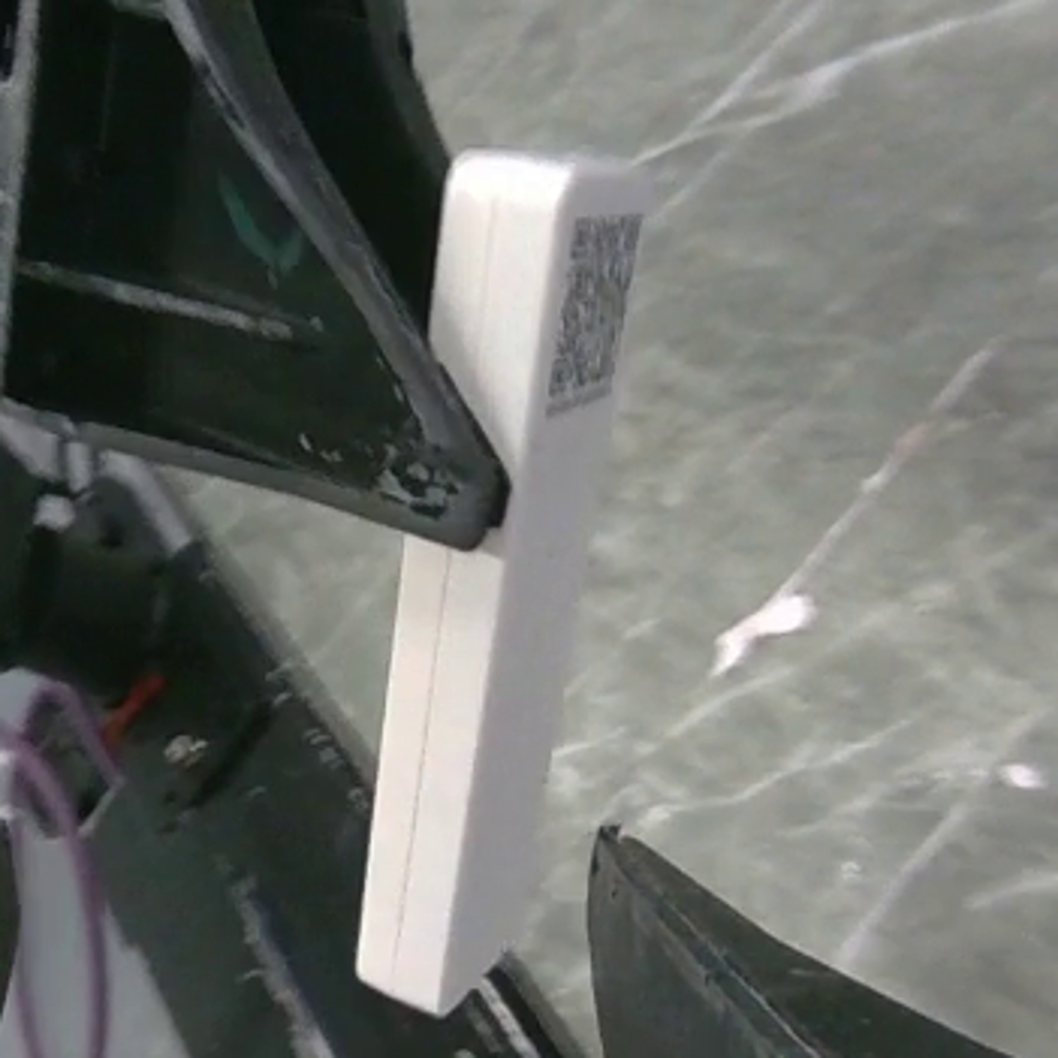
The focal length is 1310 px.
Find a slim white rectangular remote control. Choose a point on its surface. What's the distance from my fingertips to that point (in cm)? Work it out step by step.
Where the fingertips would meet: at (295, 858), depth ≈ 14.9 cm
Slim white rectangular remote control: at (541, 230), depth ≈ 18.2 cm
Ahead = object depth - fingertip depth = 18.2 - 14.9 = 3.3 cm
Right of the fingertips ≈ 3.3 cm
Down from the fingertips ≈ -8.3 cm
Straight-line distance = √(ahead² + right² + down²) = √(3.3² + 3.3² + (-8.3)²) = 9.5 cm
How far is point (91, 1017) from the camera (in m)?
0.530
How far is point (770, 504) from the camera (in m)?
0.376
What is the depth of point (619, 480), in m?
0.419
